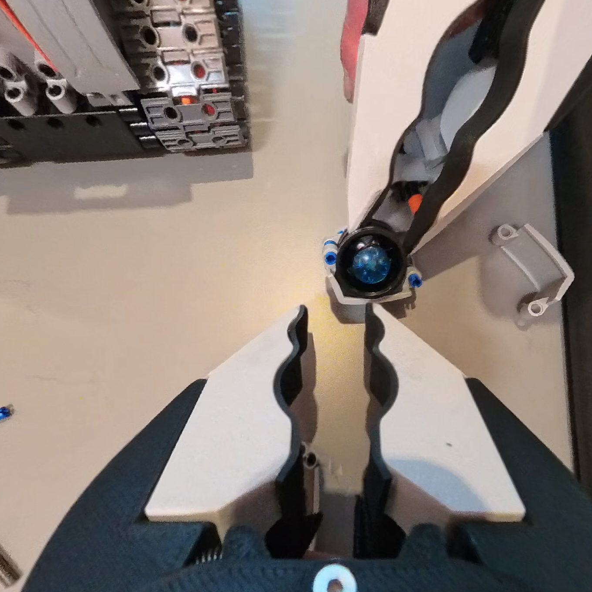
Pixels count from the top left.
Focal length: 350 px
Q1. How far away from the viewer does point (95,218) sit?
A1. I'd say 201mm.

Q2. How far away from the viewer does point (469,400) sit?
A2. I'd say 79mm.

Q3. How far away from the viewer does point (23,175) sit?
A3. I'd say 211mm.

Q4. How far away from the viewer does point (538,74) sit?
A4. I'd say 117mm.

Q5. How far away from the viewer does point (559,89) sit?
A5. I'd say 118mm.

